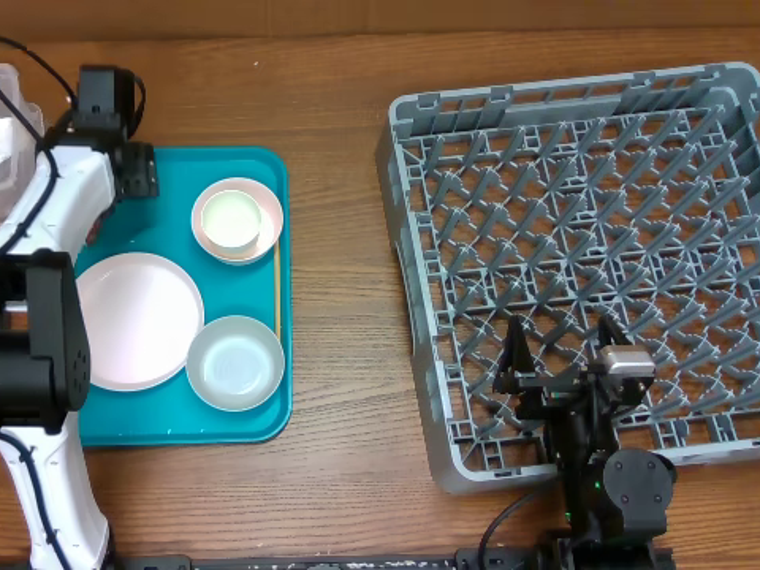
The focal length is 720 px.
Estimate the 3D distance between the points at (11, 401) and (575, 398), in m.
0.501
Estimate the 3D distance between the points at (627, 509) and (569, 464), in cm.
10.7
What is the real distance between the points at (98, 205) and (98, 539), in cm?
31.1
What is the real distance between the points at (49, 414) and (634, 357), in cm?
54.3
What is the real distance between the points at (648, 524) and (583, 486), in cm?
6.7
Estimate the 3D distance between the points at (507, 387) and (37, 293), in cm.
44.9
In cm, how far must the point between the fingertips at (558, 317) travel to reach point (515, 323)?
5.2
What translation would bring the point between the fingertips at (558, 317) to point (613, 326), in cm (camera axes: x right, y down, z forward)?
4.9, 0.9, -1.9
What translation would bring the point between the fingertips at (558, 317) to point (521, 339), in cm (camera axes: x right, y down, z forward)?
-4.8, 2.1, -3.0
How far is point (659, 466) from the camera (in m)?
0.592
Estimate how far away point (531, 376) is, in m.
0.690
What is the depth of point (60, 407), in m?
0.536
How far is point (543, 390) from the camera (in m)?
0.685
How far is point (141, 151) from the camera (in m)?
0.878
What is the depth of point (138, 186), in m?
0.880
